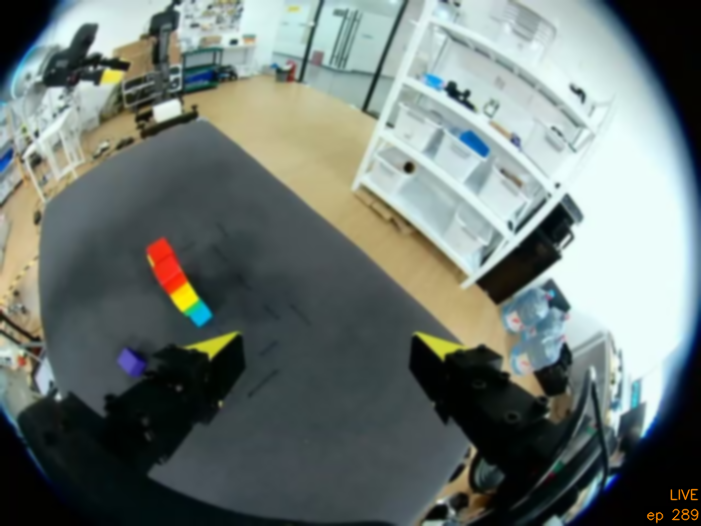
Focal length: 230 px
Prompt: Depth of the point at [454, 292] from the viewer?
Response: 1.40 metres

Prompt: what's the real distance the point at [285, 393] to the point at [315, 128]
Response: 2.47 metres

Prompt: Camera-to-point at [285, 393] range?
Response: 0.28 metres

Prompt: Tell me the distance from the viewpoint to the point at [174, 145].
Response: 0.51 metres

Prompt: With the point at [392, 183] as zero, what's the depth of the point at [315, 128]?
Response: 0.70 metres

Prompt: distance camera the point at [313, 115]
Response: 2.39 metres

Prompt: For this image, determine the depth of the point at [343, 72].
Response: 2.66 metres

